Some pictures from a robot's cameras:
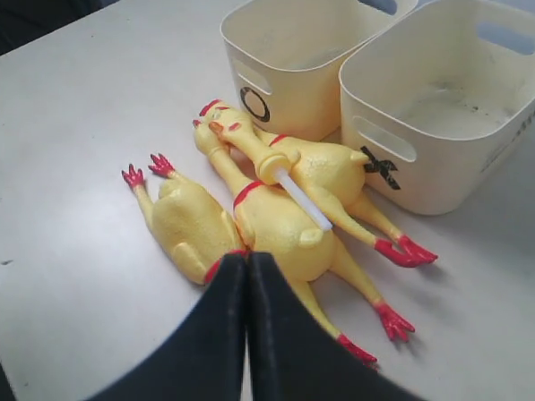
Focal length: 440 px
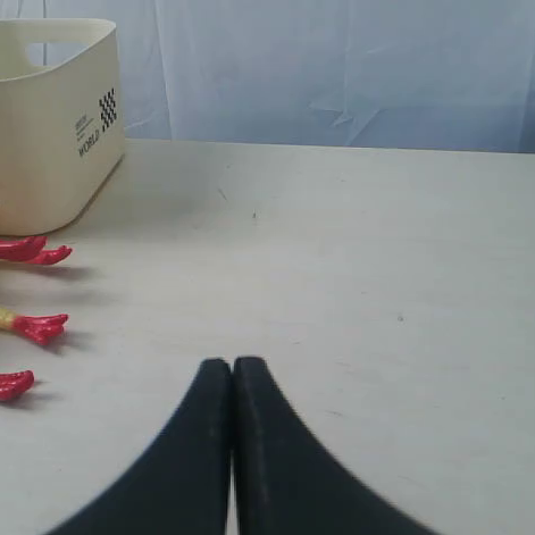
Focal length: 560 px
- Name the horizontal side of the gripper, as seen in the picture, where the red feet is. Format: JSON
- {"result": "left"}
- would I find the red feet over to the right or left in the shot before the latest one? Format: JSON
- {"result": "right"}
